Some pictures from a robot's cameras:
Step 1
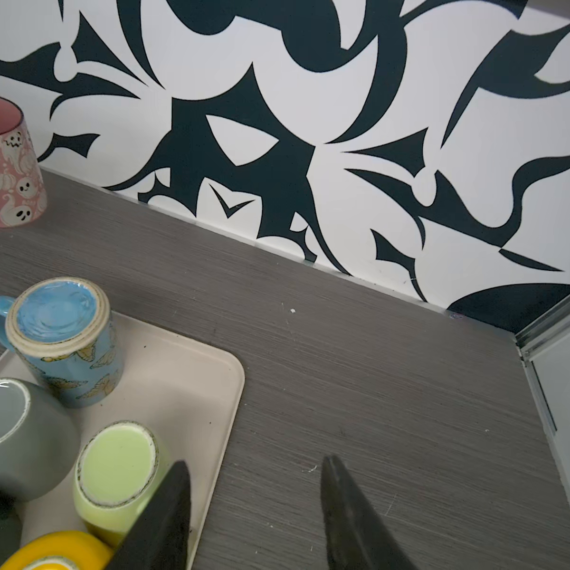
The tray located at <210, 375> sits 0.404 m from the camera.
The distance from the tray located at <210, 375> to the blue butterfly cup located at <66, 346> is 0.173 m.
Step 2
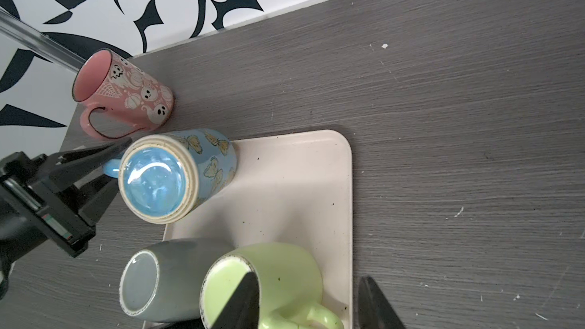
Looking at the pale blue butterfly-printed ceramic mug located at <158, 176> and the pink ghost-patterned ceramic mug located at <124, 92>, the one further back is the pink ghost-patterned ceramic mug.
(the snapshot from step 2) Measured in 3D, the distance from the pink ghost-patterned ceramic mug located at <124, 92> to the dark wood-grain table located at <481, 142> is 0.481 m.
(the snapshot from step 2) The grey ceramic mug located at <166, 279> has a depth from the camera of 0.251 m.
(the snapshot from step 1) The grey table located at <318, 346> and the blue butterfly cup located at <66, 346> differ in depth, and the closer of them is the blue butterfly cup.
